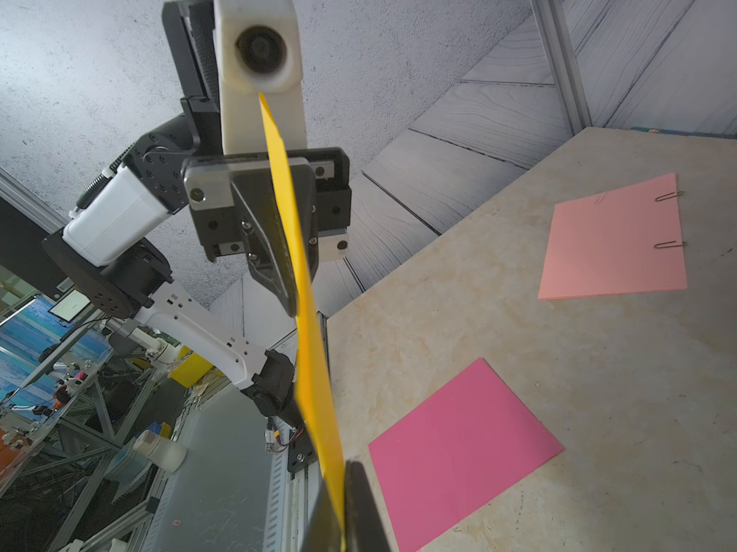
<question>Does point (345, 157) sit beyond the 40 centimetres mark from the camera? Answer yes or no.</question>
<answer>no</answer>
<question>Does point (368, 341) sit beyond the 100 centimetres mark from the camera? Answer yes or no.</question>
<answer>no</answer>
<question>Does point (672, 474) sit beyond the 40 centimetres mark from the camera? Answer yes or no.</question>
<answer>no</answer>
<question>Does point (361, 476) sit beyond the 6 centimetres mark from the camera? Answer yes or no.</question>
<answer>yes</answer>
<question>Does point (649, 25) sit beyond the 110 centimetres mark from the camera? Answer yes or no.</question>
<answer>no</answer>
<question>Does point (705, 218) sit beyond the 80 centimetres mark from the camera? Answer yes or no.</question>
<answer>no</answer>
